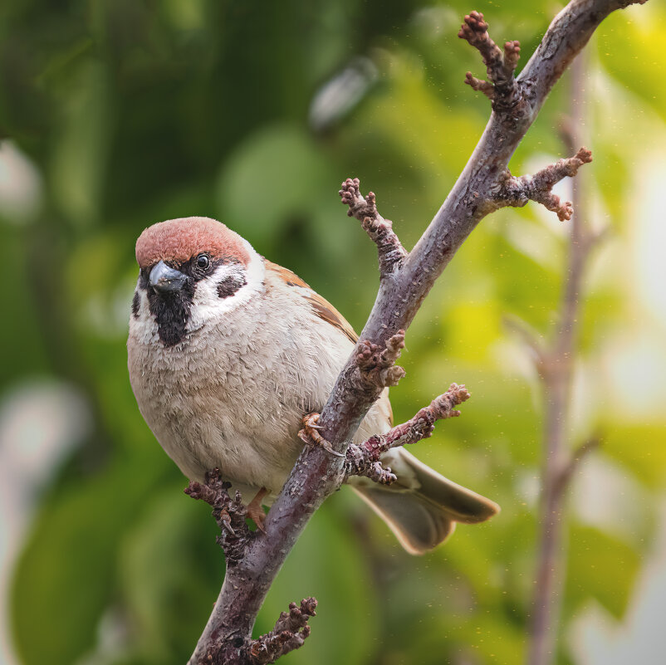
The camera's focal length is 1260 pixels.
Before I do anything, I need to know how wide the sparrow is. Tell me briefly.
6.0 centimetres

longest dimension the small side branch near x=402, y=437
Answer in a sentence.
I make the small side branch near x=402, y=437 about 3.5 centimetres.

how far away is the small side branch near x=402, y=437 from the camera in this shot
Tell me briefly.
29.8 centimetres, roughly.

